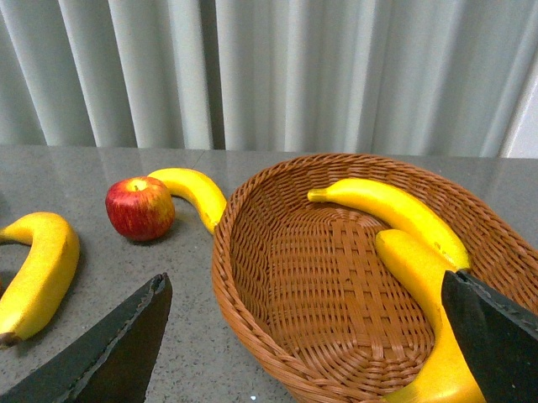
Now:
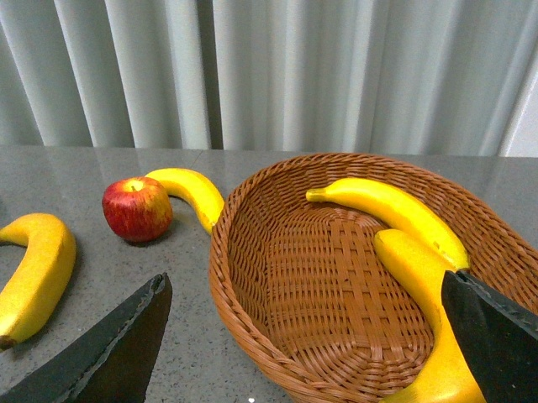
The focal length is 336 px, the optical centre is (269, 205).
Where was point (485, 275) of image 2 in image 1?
[485, 275]
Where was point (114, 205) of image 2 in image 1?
[117, 204]
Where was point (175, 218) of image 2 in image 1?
[177, 218]
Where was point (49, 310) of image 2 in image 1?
[53, 308]
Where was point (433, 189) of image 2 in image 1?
[434, 189]
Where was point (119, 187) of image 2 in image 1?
[122, 187]
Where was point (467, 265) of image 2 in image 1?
[468, 265]
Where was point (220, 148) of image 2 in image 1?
[222, 148]
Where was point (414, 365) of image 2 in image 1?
[415, 364]
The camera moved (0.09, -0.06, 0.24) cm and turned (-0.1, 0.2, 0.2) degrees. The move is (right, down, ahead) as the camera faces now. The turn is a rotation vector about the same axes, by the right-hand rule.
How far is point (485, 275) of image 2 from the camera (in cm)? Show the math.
Match in image 1: (485, 275)
Lens distortion: small
With the camera's turn undone = (485, 275) rotated by (0.1, -0.2, -0.2) degrees = (484, 273)
Parallax in y = 273 − 275 = -2 px, too small to triangulate
Depth by eye ≈ 29.0 cm
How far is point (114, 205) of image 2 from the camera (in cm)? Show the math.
Match in image 1: (117, 204)
Lens distortion: small
With the camera's turn undone = (117, 204) rotated by (0.1, -0.2, -0.2) degrees = (116, 204)
Parallax in x = 116 − 114 = 2 px, too small to triangulate
Depth by eye ≈ 34.4 cm
